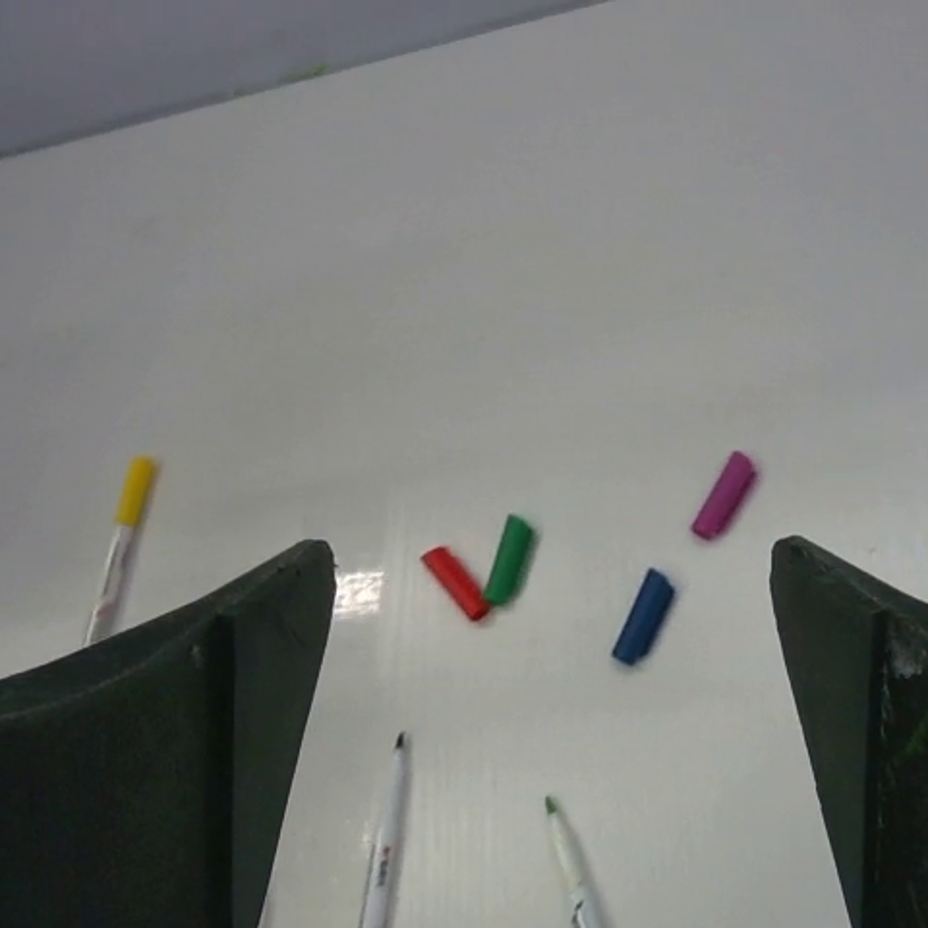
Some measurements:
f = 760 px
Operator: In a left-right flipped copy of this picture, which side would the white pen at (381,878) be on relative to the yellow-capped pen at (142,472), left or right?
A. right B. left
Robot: B
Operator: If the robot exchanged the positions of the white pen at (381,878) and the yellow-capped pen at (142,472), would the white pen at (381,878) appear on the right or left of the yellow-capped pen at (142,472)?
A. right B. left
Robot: B
